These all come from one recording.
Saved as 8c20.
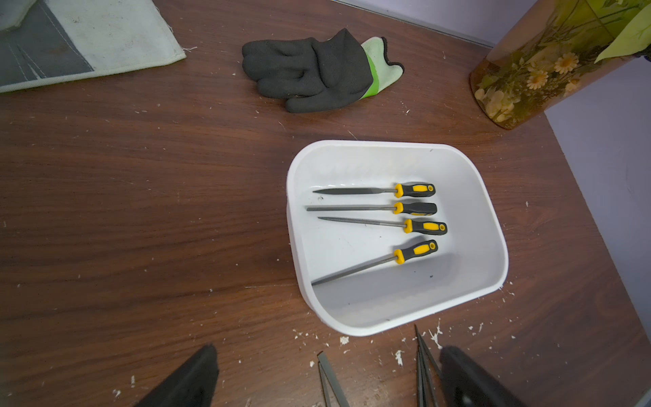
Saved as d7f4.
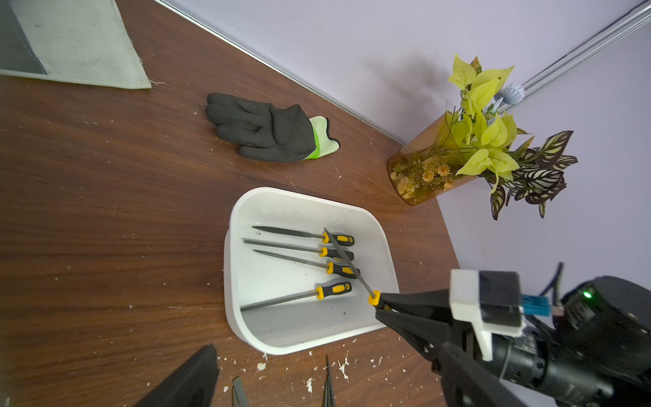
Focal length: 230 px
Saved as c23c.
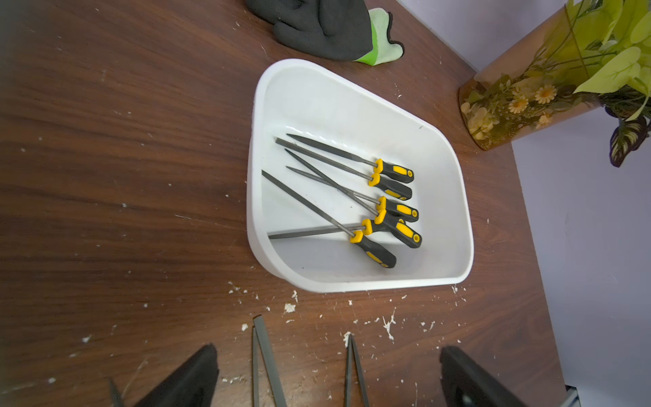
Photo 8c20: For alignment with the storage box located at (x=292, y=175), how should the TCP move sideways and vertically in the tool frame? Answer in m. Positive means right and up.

(-0.03, 0.03)

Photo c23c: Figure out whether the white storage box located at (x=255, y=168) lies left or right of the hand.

left

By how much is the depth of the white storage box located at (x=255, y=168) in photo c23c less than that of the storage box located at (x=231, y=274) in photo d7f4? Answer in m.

0.07

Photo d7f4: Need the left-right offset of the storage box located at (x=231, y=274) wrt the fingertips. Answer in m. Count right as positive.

-0.09

